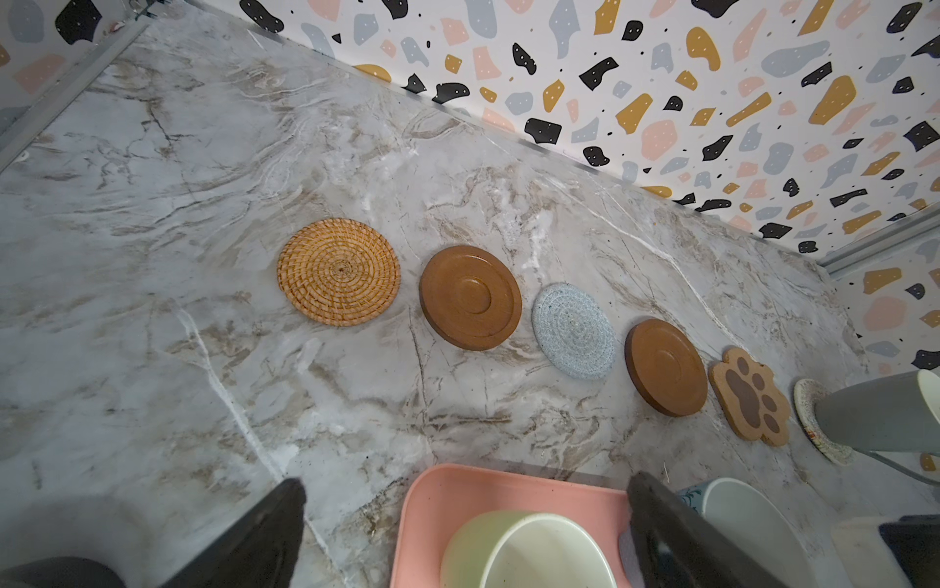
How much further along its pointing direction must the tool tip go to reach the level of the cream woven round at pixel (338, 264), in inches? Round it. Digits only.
9

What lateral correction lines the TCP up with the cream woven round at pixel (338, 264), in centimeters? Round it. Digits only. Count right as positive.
-11

